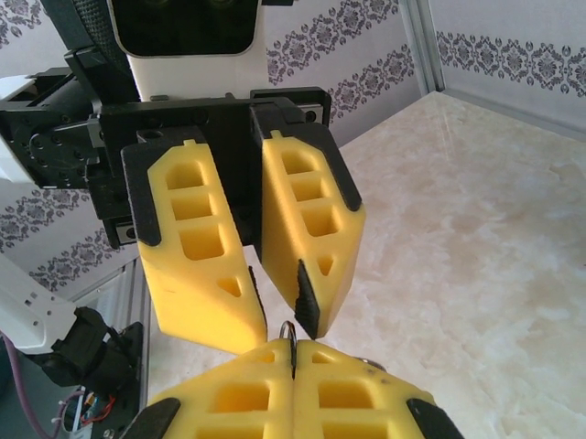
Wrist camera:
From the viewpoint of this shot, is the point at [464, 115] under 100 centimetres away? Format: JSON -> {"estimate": true}
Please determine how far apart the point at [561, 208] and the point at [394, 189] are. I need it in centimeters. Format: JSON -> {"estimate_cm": 22.8}
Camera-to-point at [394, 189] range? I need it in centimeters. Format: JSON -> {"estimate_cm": 59.0}
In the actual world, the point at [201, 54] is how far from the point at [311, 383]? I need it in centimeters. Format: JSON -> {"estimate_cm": 12.1}
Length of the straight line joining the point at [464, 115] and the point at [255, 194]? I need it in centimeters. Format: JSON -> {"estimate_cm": 62.5}
